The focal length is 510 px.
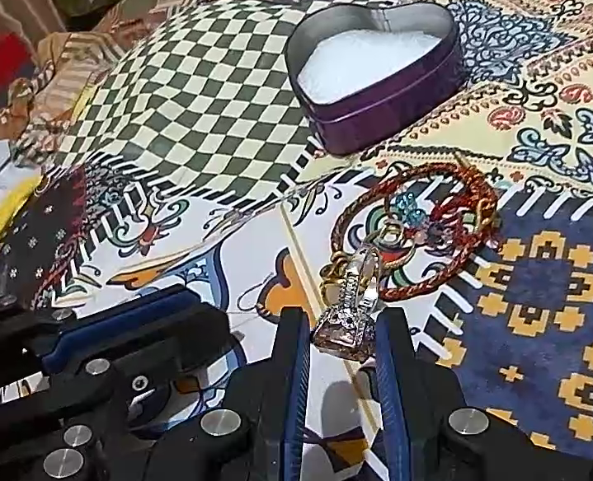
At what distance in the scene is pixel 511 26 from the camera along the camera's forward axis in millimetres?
276

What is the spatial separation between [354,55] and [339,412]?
0.21 metres

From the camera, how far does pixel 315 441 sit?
0.446ft

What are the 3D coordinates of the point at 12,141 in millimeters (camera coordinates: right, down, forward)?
(-511, -166, 800)

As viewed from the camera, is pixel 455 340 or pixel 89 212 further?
pixel 89 212

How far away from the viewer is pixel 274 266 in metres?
0.19

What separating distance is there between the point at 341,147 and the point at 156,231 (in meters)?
0.11

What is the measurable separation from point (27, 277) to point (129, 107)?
14.6 centimetres

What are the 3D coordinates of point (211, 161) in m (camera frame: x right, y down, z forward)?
(-0.052, -0.047, 0.303)

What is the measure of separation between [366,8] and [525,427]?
259mm

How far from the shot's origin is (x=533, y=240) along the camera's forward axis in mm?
163

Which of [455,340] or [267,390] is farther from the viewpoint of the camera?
[455,340]

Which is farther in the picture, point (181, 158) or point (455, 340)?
point (181, 158)

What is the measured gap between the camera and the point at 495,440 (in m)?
0.07

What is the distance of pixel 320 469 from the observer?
127mm

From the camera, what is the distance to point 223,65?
0.35 metres

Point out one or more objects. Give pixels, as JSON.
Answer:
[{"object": "jewelled ring", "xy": [347, 314]}]

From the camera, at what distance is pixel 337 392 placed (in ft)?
0.48
